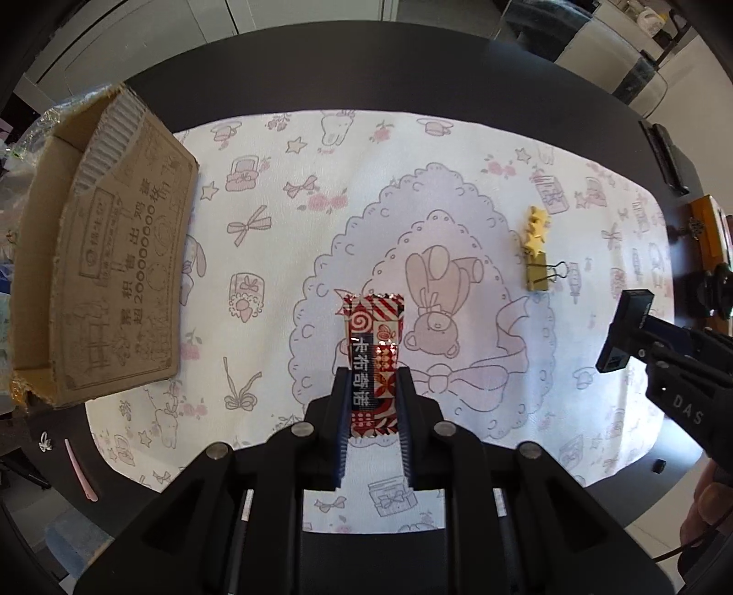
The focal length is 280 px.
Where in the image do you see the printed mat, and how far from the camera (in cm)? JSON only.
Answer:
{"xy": [275, 275], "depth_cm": 21.5}

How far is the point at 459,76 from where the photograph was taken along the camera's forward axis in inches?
9.37

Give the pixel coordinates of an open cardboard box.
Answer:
[106, 256]

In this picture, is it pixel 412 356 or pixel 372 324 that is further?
pixel 412 356

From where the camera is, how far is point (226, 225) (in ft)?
0.709

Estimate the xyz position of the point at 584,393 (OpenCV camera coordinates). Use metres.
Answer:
(0.221, 0.095, 0.222)

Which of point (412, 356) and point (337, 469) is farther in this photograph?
point (412, 356)

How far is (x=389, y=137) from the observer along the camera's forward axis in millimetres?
227

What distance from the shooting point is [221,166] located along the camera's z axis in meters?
0.219

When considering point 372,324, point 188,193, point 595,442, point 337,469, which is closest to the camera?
point 337,469

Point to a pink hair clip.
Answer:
(79, 472)

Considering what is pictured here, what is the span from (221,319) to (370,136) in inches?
8.21

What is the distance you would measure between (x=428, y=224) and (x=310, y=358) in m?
0.144

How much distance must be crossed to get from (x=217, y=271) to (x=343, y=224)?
115 millimetres

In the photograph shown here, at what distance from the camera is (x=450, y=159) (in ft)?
0.750

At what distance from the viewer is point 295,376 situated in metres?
0.211

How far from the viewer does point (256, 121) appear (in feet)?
0.732

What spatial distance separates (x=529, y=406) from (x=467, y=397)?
68mm

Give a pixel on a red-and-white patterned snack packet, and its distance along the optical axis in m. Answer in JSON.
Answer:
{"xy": [374, 348], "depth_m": 0.119}

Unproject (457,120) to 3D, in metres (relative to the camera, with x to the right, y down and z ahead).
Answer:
(0.086, -0.185, 0.232)

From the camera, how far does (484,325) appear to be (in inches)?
8.68
